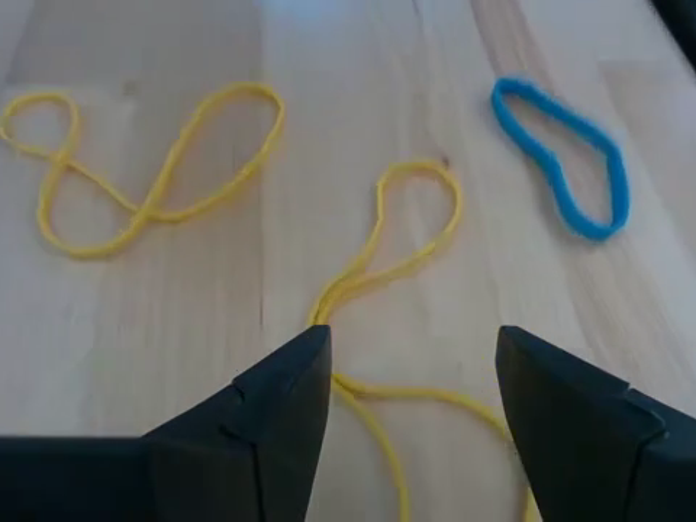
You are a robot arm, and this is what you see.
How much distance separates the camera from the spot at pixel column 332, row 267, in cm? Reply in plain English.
The depth at the spot at pixel column 332, row 267 is 14.6 centimetres.
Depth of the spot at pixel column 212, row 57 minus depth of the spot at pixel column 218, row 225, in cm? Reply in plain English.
Depth-wise, the spot at pixel column 212, row 57 exceeds the spot at pixel column 218, row 225 by 3.9 centimetres.
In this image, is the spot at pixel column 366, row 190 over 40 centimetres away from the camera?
No
